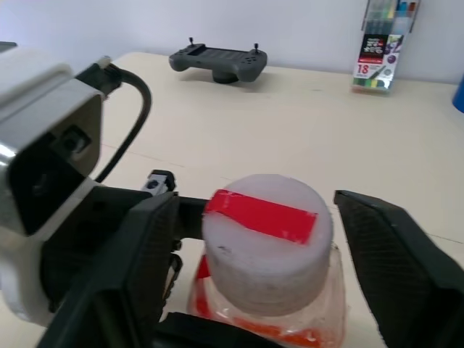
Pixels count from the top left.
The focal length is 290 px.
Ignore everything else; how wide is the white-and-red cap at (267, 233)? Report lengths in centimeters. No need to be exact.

Around 4 centimeters.

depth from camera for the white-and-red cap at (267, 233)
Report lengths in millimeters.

Around 90 millimeters.

